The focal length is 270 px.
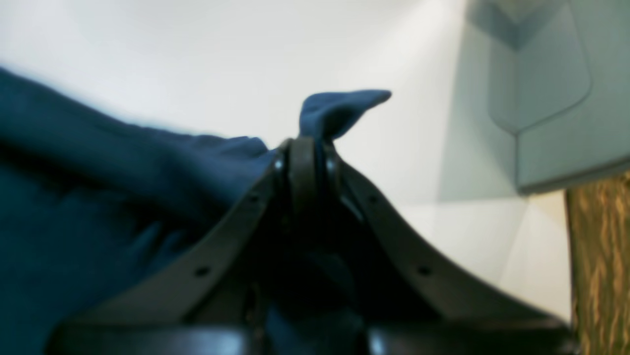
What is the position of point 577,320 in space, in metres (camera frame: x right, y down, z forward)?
(0.330, 0.180, 0.333)

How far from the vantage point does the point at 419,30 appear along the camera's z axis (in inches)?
15.91

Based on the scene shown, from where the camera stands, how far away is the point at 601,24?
0.357m

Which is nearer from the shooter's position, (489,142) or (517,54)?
(489,142)

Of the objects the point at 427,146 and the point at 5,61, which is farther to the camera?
the point at 427,146

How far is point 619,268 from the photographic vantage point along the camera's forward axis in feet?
1.338

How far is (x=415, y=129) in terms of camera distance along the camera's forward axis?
333mm

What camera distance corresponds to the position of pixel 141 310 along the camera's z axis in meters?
0.048

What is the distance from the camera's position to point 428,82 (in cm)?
37.3

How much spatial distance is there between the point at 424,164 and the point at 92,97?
0.326 metres

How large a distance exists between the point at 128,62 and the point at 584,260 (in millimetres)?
606

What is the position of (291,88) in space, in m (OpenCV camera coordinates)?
(-0.025, -0.094, 0.284)

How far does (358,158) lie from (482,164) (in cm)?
19.3

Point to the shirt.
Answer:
(98,207)

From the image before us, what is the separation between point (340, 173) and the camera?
96 mm

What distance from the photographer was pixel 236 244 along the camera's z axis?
0.067 meters

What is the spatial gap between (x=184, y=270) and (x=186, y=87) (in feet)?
0.747

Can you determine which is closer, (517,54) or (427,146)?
(427,146)
